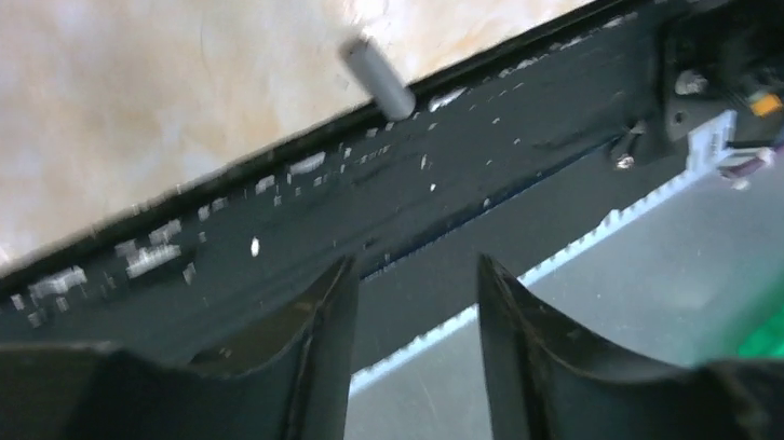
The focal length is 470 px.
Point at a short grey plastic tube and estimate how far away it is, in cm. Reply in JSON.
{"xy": [377, 78], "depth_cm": 17.6}
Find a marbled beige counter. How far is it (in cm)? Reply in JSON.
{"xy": [116, 78], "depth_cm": 14.1}
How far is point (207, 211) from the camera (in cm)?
17.0
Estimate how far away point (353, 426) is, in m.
0.25
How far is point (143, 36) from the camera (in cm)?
14.0
